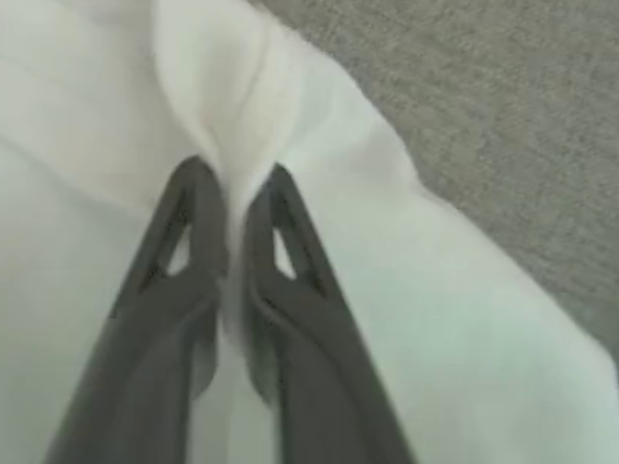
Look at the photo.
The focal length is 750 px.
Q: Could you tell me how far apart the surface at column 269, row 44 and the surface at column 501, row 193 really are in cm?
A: 4.4 cm
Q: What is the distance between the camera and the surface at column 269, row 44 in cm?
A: 10.9 cm
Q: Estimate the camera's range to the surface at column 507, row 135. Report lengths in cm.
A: 12.5 cm
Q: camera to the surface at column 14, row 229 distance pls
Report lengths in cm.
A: 11.1 cm
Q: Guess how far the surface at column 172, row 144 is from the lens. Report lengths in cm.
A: 11.4 cm
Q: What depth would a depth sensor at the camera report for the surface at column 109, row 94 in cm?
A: 11.3 cm
